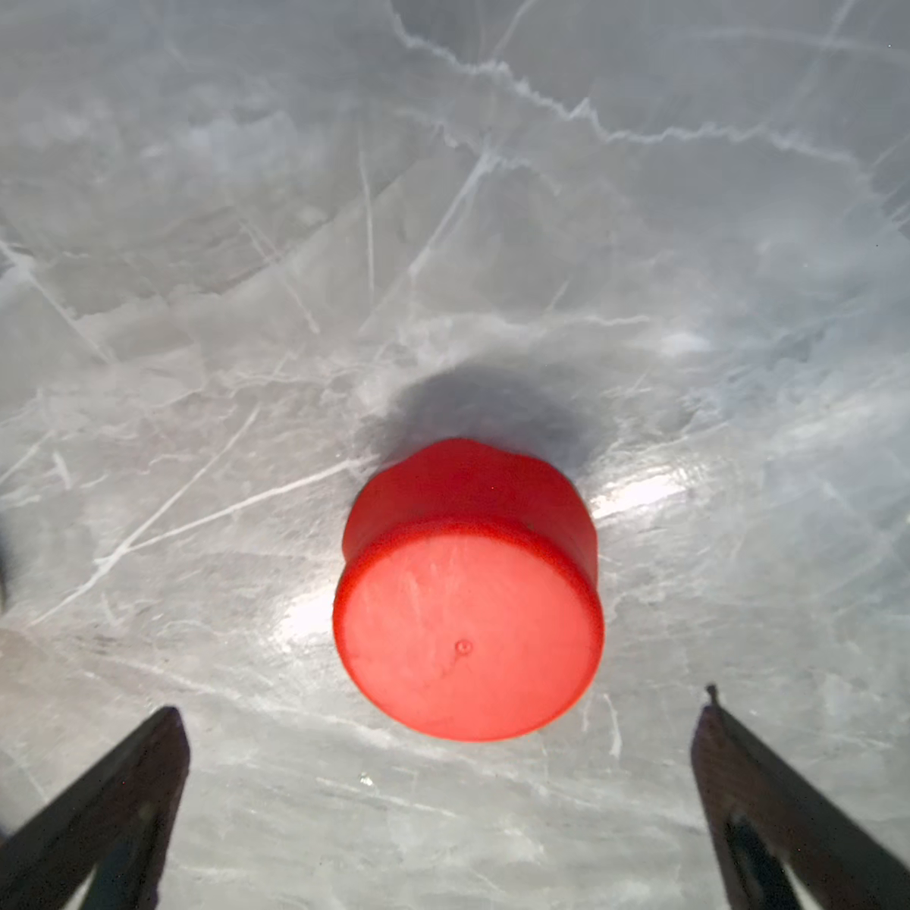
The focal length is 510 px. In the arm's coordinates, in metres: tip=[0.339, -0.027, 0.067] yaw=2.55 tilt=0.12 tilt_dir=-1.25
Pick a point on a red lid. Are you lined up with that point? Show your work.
Red lid: at (467, 611)
Spot straight below the gripper: (453, 632)
Gap right in the image ≈ 0.002 m
Gap up in the image ≈ 0.005 m
Image right, in the arm's axes = (cos(yaw), sin(yaw)) = (cos(2.55), sin(2.55)) = (-0.830, 0.558)
Image up, in the arm's axes = (-sin(yaw), cos(yaw)) = (-0.558, -0.830)
Move = gap right × image right + gap up × image up = 0.002 × (-0.830, 0.558) + 0.005 × (-0.558, -0.830) = (-0.004, -0.003) m
New position = tip + move = (0.339, -0.027) + (-0.004, -0.003) = (0.335, -0.030) m
Length of the move = √((-0.004)² + (-0.003)²) = 0.005 m
Lined up (within 0.02 m)? 0.005 < 0.02, so yes
